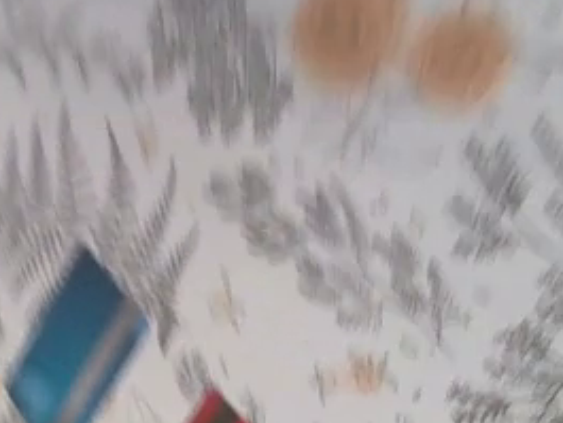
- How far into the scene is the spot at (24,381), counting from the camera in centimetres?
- 39.5 cm.
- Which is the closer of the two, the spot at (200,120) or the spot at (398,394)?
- The spot at (398,394).
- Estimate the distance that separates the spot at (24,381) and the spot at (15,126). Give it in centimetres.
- 11.8 cm.
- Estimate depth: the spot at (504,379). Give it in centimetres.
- 26.7 cm.
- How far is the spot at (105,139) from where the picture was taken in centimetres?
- 37.3 cm.
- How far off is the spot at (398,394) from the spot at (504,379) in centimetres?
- 3.3 cm.
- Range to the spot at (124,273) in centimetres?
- 36.0 cm.
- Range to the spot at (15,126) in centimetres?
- 41.2 cm.
